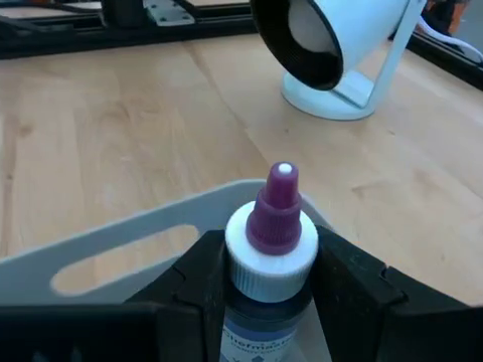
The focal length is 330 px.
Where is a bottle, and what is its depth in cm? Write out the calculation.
Position in the image: (271, 231)
Edges: (229, 260), (311, 264)
Span in pixels = √((311 - 229)² + (264 - 260)²) = 82 px
Actual span ≈ 2.2 cm
Distance from the camera = focal length · actual span / span in pixels = 330 · 2.2 / 82 = 8.9 cm
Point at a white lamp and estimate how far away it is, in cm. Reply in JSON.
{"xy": [309, 46], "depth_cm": 28.3}
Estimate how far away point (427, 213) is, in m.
0.236
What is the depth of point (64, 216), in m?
0.215
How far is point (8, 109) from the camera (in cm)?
29.6
